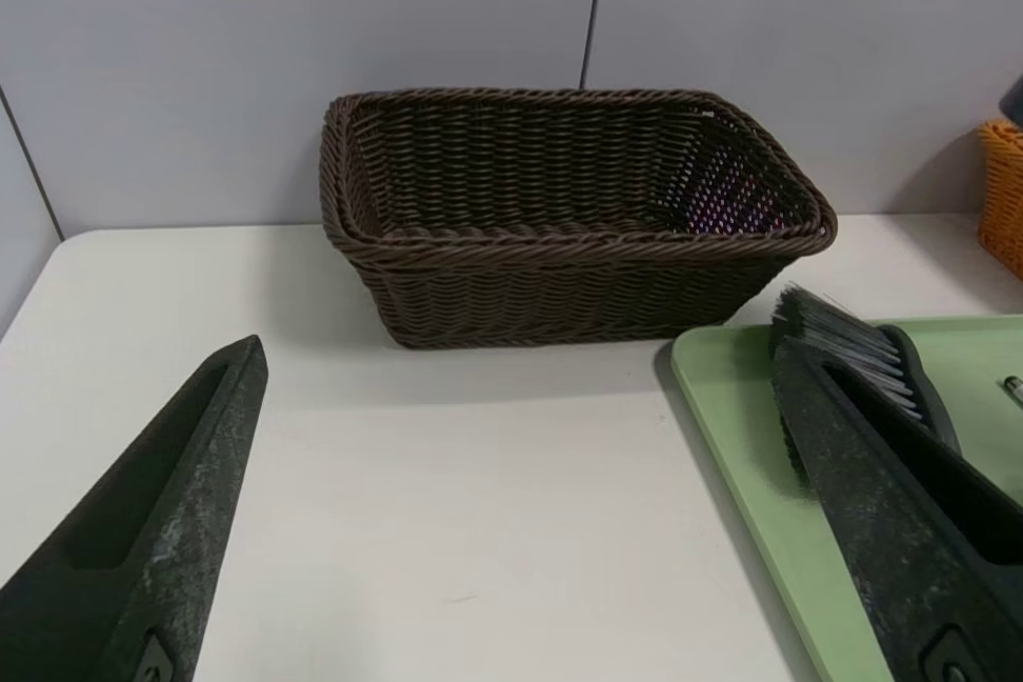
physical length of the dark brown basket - 29.4 centimeters
